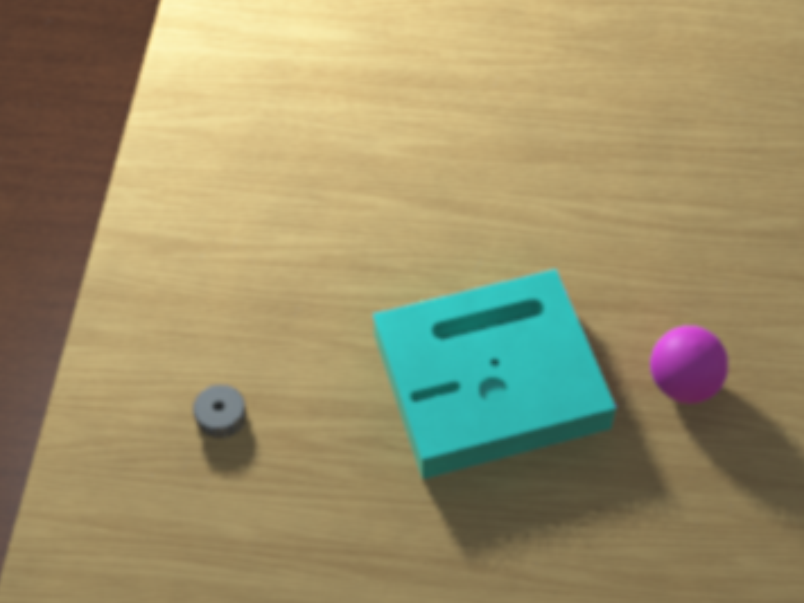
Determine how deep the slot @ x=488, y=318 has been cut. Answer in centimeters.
Approximately 2.4 centimeters

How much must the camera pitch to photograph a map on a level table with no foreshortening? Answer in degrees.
Approximately 34°

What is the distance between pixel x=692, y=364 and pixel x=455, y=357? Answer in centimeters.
Approximately 17.1 centimeters

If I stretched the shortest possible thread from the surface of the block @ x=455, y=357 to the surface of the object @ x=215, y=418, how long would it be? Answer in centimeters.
Approximately 10.8 centimeters

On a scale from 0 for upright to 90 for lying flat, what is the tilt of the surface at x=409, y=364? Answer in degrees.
Approximately 90°

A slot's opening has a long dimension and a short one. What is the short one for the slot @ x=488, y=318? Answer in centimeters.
Approximately 1.6 centimeters

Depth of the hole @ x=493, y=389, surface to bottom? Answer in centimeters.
Approximately 0.4 centimeters

